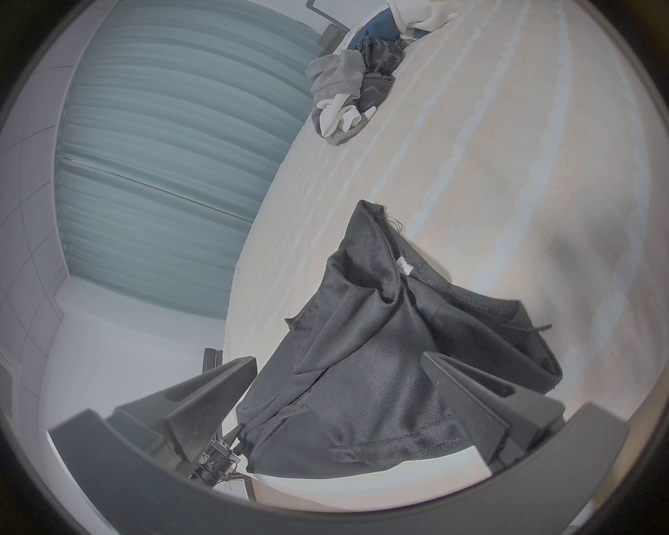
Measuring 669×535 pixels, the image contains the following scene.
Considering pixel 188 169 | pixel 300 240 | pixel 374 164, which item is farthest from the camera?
pixel 188 169

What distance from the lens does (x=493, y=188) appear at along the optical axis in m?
0.098

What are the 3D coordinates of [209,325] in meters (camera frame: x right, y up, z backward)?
(-1.715, -0.795, -2.123)

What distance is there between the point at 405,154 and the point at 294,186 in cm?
44.6

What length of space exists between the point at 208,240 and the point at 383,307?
6.372ft

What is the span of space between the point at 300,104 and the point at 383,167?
1.476 m

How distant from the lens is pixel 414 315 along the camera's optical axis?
0.117 meters

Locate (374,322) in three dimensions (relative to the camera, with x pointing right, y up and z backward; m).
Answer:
(0.032, -0.043, -0.137)

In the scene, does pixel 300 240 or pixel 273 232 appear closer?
pixel 300 240

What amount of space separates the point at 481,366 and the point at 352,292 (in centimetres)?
10.7

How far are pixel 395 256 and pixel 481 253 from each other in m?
0.068

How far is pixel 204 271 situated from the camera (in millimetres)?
1747

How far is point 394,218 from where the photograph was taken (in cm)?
17.3

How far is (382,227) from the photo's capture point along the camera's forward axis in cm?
17.3

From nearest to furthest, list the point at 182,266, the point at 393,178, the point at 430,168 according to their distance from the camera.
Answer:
1. the point at 430,168
2. the point at 393,178
3. the point at 182,266

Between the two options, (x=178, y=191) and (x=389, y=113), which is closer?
(x=389, y=113)

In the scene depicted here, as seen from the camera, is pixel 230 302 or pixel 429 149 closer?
pixel 429 149

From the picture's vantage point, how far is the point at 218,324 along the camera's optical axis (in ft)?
7.303

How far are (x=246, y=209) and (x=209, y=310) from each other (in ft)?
5.095

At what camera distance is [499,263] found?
89 mm

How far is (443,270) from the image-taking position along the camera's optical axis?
0.121 metres

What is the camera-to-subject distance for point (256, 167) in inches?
51.84

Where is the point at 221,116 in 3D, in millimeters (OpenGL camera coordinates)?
(-844, 1140, -964)
